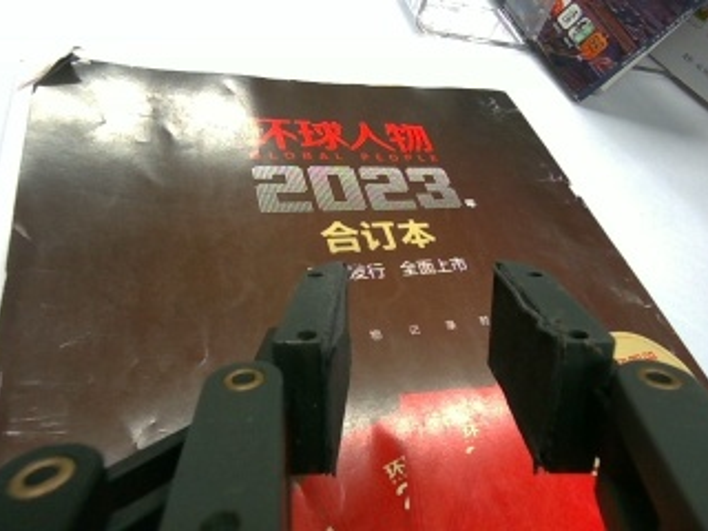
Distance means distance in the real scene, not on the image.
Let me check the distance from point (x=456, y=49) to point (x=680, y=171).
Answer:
14.5 cm.
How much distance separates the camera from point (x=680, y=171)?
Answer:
25.6 cm.
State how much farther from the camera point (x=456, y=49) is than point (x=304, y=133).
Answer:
8.7 cm.
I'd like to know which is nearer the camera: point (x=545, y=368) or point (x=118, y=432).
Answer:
Point (x=545, y=368).
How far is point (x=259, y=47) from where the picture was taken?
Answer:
23.1 cm.
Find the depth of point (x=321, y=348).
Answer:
7.2 cm.
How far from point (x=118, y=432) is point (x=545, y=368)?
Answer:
9.3 cm.
